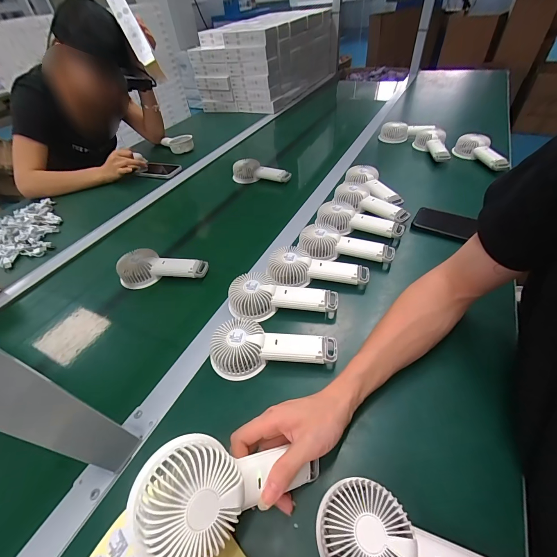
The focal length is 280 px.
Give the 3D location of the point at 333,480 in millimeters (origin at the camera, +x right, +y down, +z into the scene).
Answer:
(60, 221, 304)

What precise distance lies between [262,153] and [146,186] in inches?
22.77

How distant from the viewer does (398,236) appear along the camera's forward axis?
1.819 ft

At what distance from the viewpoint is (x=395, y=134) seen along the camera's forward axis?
0.92 meters

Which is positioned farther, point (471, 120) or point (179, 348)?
point (471, 120)

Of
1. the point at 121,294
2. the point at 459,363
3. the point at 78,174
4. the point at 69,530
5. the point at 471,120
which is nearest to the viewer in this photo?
the point at 69,530

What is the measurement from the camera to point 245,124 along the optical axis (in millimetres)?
1352

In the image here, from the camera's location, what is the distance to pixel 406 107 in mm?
1343

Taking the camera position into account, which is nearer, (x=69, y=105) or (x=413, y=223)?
(x=413, y=223)

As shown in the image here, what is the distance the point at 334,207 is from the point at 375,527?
1.692 ft

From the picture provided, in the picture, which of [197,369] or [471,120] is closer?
[197,369]

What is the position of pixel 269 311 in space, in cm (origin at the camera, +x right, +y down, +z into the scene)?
(-1.5, 5.4, 45.9)

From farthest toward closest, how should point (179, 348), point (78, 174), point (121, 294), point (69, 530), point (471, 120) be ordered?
point (471, 120) > point (78, 174) > point (121, 294) > point (179, 348) > point (69, 530)

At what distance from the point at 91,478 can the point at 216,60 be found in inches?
60.14

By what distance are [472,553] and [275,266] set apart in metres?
0.41

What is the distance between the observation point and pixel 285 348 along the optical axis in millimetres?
385

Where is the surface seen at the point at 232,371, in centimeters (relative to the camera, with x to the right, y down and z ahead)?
(-6.5, 12.9, 38.7)

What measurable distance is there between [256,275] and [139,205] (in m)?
0.50

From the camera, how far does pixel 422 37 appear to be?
1.44 m

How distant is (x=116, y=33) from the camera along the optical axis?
0.74 meters

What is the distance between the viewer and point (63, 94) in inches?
33.48

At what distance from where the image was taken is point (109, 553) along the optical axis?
247mm

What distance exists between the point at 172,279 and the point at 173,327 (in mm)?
105
